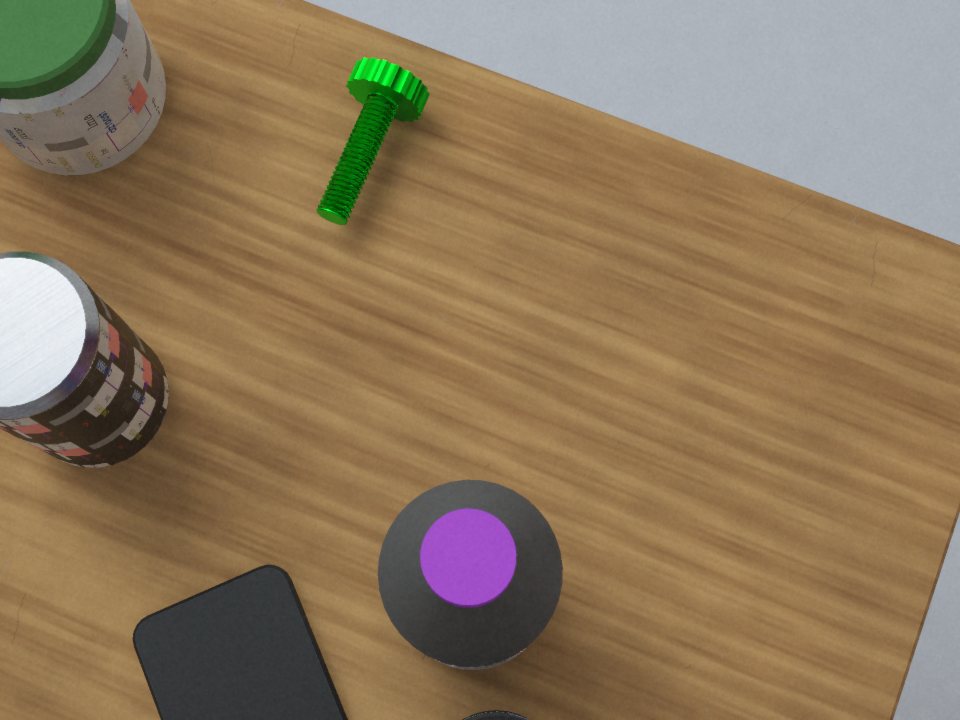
Question: need width of the bottle at (470,573)
Answer: 6.4 centimetres.

Question: Between the bolt at (380,106) and the can at (73,367), how far is it?
Answer: 20.6 centimetres.

Question: What's the distance from my viewpoint to the can?
Answer: 49.5 centimetres.

Question: Depth-wise, the bottle at (470,573) or the bolt: which comes first?
Answer: The bottle.

